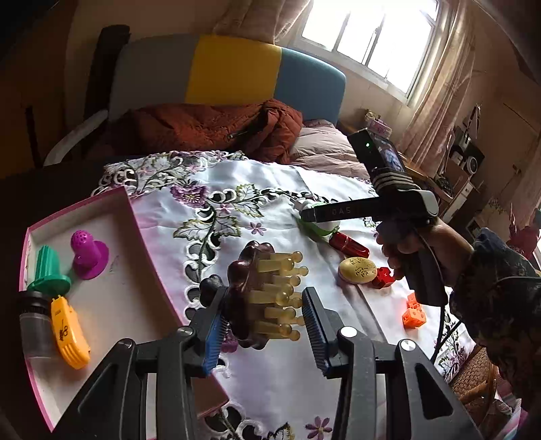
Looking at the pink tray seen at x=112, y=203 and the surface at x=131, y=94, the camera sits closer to the pink tray seen at x=112, y=203.
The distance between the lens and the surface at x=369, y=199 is 19.0 centimetres.
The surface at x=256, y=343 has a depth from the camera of 10.3 centimetres.
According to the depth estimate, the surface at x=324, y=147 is 65.3 centimetres from the camera.
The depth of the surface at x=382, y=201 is 18.0 centimetres.
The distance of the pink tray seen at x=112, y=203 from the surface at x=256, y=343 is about 27.9 centimetres.
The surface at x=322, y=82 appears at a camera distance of 77.4 centimetres.
